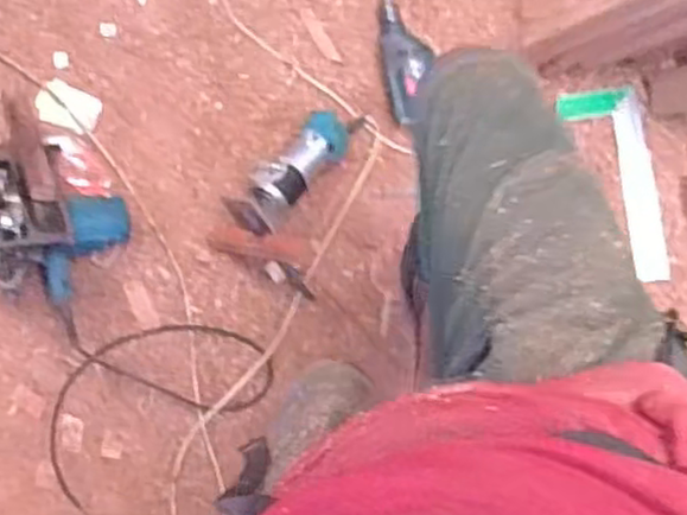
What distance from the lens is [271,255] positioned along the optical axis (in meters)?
1.477

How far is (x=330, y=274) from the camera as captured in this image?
148.6 centimetres

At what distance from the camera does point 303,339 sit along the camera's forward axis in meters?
1.469

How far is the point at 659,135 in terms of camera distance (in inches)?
57.47

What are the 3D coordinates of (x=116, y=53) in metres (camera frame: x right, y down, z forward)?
(-0.409, -0.363, 1.553)

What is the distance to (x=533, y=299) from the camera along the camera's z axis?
1.808 feet

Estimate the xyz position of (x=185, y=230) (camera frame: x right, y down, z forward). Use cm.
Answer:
(-27.7, -4.4, 149.5)

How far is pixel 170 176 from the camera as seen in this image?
152.1cm

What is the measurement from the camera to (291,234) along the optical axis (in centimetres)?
148.5

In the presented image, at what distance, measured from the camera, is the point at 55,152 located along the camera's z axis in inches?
58.92

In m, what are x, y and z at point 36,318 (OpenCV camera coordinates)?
(-0.548, 0.110, 1.507)

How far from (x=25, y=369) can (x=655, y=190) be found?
3.681ft

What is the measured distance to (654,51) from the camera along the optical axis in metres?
1.436

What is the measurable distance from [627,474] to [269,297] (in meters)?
1.128

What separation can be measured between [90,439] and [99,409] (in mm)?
56

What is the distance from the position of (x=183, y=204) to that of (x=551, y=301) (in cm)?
104.5
